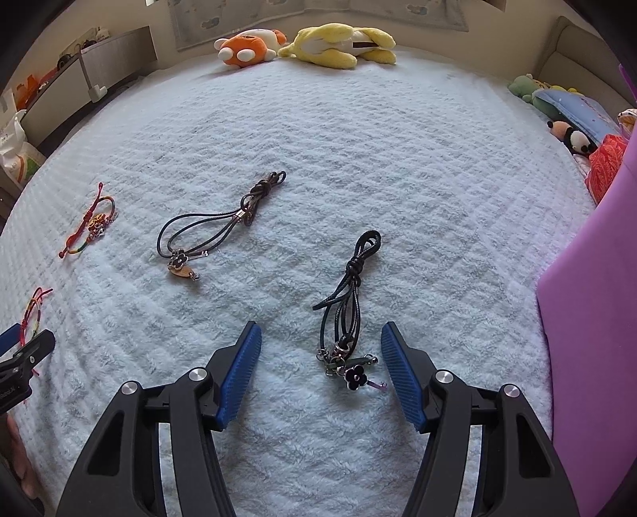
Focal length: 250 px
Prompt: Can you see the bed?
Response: yes

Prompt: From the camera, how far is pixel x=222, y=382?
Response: 74 mm

